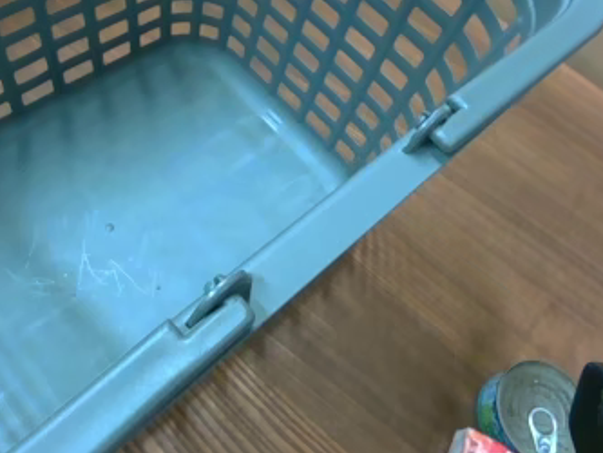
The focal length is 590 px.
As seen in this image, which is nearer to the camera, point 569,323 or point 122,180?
point 122,180

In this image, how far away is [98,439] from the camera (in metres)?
0.138

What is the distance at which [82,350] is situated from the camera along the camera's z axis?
388 mm

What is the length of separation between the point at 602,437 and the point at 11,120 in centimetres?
44.4

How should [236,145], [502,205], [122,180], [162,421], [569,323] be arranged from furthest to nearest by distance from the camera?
[502,205]
[569,323]
[236,145]
[122,180]
[162,421]

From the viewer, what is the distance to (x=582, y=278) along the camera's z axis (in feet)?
1.766

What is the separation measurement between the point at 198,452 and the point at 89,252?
156 mm

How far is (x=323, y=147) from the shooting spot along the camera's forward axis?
48.7 centimetres

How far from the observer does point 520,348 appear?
1.613ft

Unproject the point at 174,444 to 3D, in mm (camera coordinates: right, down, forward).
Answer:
(-85, 146, 399)

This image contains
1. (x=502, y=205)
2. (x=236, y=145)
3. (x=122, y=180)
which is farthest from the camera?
(x=502, y=205)

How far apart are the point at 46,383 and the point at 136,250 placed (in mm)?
105

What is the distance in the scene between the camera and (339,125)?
46.1cm

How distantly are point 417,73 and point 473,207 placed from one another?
20.3 centimetres

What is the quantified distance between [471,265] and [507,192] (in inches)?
3.71

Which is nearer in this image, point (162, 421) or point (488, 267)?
point (162, 421)

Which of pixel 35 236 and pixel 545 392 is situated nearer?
pixel 35 236

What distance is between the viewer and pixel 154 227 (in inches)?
17.10

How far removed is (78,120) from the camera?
454 mm

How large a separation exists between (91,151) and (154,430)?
0.691 feet

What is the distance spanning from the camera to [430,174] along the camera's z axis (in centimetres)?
19.9

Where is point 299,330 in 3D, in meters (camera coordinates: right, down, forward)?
(-0.002, 0.079, 0.455)

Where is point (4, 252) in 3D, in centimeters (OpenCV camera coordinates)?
(-20.6, 1.8, 40.0)
